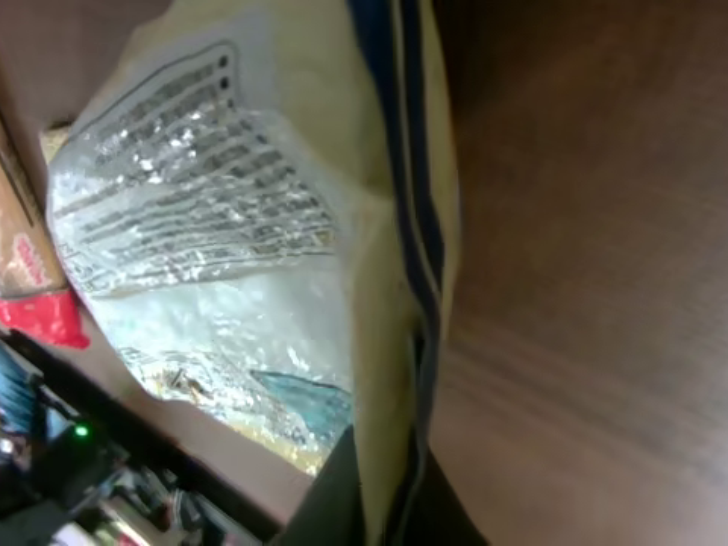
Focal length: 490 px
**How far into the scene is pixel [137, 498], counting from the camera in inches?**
21.5 inches

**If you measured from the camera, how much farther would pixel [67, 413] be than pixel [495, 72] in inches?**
17.7 inches

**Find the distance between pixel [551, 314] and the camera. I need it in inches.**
4.5 inches

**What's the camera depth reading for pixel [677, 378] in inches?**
4.1 inches

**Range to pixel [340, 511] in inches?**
2.5 inches

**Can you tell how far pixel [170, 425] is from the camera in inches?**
17.0 inches

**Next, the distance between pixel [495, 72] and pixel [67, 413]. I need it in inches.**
23.4 inches

